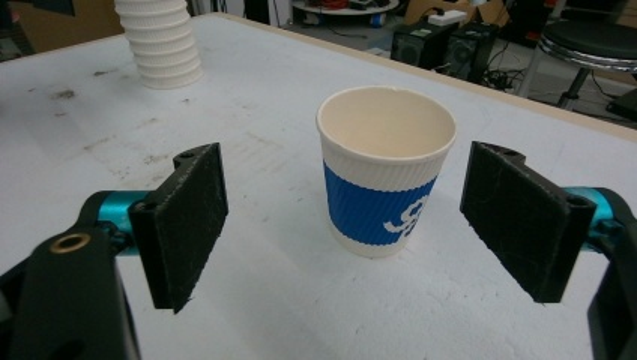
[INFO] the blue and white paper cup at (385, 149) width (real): 64 millimetres.
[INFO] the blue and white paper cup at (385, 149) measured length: 105 millimetres.
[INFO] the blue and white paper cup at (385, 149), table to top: 89 millimetres.
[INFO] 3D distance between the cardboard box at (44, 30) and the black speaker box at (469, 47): 2036 millimetres.
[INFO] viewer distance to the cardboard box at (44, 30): 1578 millimetres.
